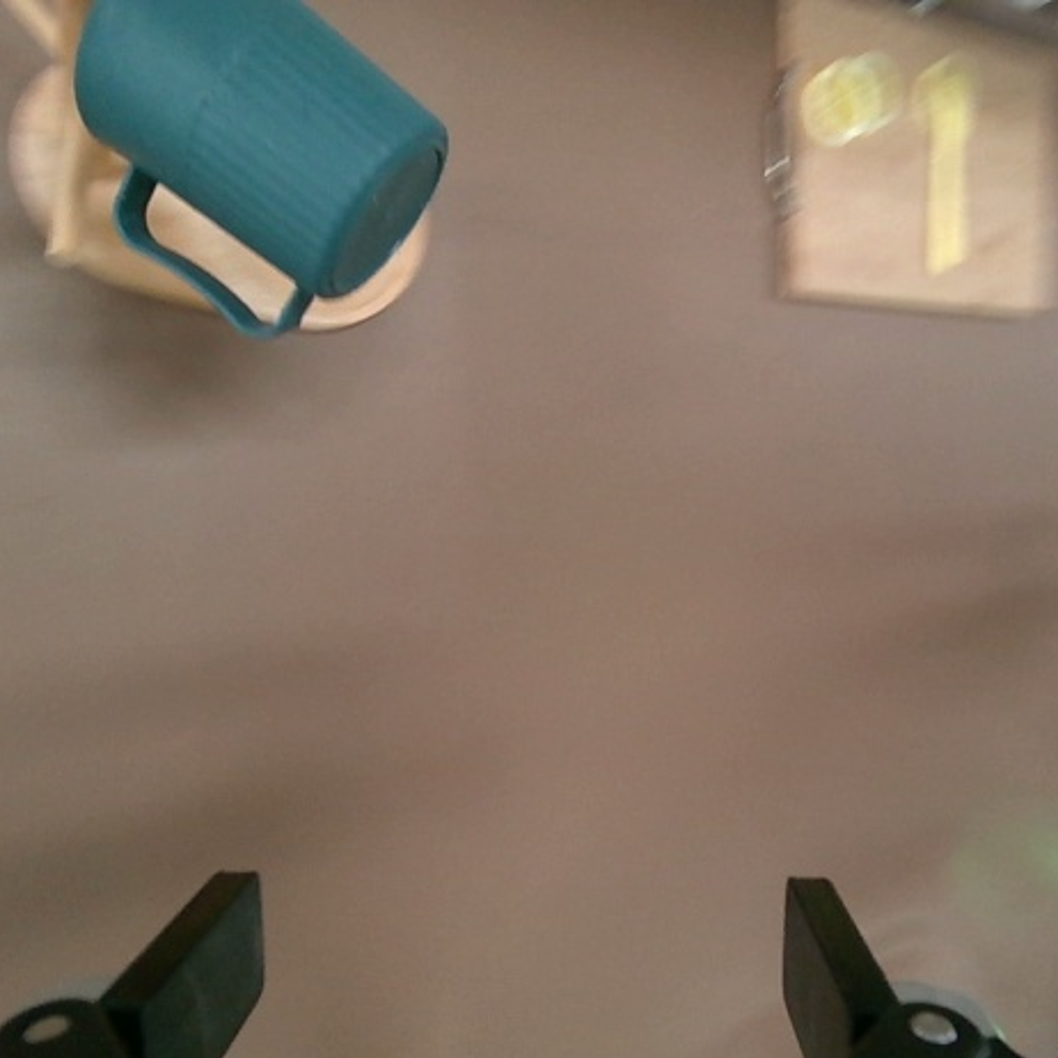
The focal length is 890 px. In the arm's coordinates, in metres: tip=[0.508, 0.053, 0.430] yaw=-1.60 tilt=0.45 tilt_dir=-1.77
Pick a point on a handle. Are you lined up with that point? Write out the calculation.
Handle: pixel (131, 211)
Where the gripper would land: (269, 562)
Offset right in the image ≈ -0.059 m
Offset up in the image ≈ 0.164 m
Image right, in the arm's axes = (cos(yaw), sin(yaw)) = (cos(-1.60), sin(-1.60)) = (-0.029, -1.000)
Image up, in the arm's axes = (-sin(yaw), cos(yaw)) = (1.000, -0.029)
Move = offset right × image right + offset up × image up = -0.059 × (-0.029, -1.000) + 0.164 × (1.000, -0.029) = (0.166, 0.054) m
New position = tip + move = (0.508, 0.053) + (0.166, 0.054) = (0.674, 0.107) m
Distance to move = √(0.166² + 0.054²) = 0.175 m
Lined up (within 0.02 m)? 0.175 ≥ 0.02, so no
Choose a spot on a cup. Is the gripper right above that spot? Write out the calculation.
Cup: pixel (239, 104)
Where the gripper would land: (269, 562)
Offset right in the image ≈ -0.025 m
Offset up in the image ≈ 0.183 m
Image right, in the arm's axes = (cos(yaw), sin(yaw)) = (cos(-1.60), sin(-1.60)) = (-0.029, -1.000)
Image up, in the arm's axes = (-sin(yaw), cos(yaw)) = (1.000, -0.029)
Move = offset right × image right + offset up × image up = -0.025 × (-0.029, -1.000) + 0.183 × (1.000, -0.029) = (0.184, 0.020) m
New position = tip + move = (0.508, 0.053) + (0.184, 0.020) = (0.692, 0.073) m
Distance to move = √(0.184² + 0.020²) = 0.185 m
Lined up (within 0.02 m)? 0.185 ≥ 0.02, so no
